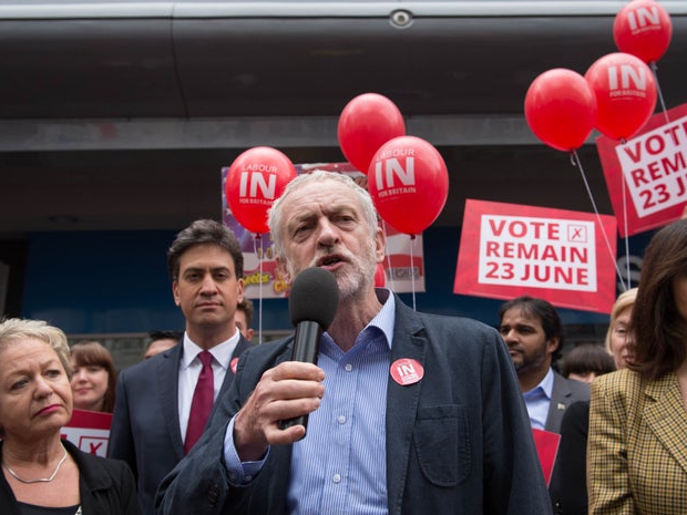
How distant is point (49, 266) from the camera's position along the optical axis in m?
9.28

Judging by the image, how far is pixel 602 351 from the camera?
4.75 metres

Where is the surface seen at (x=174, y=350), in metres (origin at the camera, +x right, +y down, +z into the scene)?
(-0.68, 0.38, 3.32)

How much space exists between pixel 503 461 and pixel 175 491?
69cm

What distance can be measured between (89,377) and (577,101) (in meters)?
3.07

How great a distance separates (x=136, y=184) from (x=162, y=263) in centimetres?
93

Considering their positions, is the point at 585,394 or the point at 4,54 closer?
the point at 585,394

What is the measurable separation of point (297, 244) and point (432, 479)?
0.71 metres

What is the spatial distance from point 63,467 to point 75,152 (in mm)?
5558

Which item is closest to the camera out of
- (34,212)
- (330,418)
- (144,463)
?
(330,418)

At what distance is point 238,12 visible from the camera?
6.83 m

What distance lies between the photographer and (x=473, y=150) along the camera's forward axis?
25.6 ft

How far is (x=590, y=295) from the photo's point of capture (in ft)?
15.7

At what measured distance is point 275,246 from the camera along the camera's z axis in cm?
219

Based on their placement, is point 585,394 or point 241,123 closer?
point 585,394

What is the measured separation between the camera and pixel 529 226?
4.90 metres

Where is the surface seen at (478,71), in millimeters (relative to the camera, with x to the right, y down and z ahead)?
(1186, -1640, 7166)

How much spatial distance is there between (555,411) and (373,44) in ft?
13.3

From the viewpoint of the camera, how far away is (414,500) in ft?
5.30

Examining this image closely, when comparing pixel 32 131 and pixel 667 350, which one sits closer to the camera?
pixel 667 350

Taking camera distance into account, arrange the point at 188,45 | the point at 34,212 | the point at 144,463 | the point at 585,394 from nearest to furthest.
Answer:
1. the point at 144,463
2. the point at 585,394
3. the point at 188,45
4. the point at 34,212

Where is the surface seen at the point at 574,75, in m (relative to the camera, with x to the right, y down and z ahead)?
(1.31, -1.03, 4.60)

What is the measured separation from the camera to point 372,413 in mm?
1758
